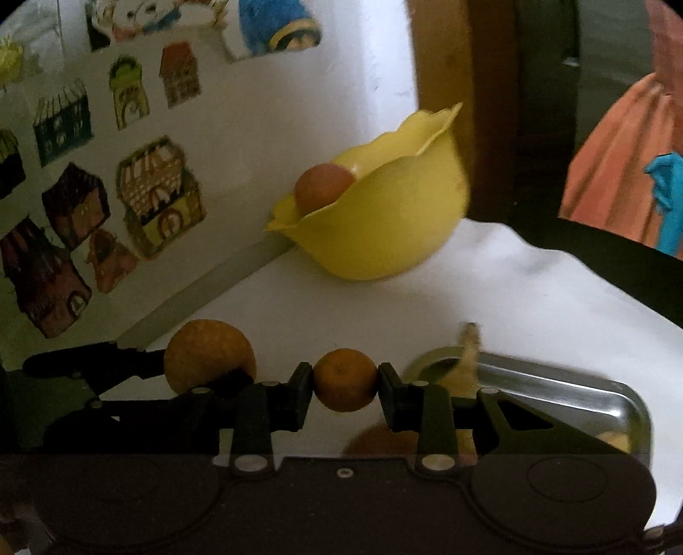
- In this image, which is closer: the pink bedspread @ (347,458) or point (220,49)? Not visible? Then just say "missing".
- missing
- what is distance of the tangerine @ (345,378) to the camera
No need to be exact. Not visible? Then just say "missing".
- ~0.13 m
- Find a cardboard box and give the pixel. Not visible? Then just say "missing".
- missing
